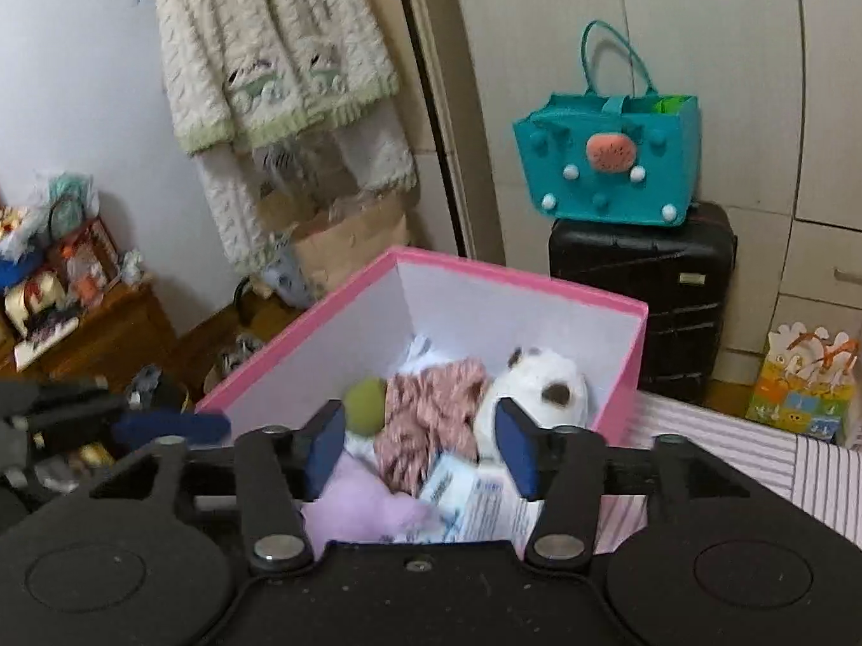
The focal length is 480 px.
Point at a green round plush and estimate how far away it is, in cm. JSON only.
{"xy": [365, 401], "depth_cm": 33.3}
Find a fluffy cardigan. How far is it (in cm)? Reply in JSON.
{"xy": [273, 42], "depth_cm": 88.5}
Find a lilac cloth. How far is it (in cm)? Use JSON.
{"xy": [362, 506], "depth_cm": 25.0}
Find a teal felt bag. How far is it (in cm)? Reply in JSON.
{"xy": [609, 157], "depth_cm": 67.3}
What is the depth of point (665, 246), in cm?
71.0
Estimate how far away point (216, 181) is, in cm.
98.4
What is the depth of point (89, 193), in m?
1.127
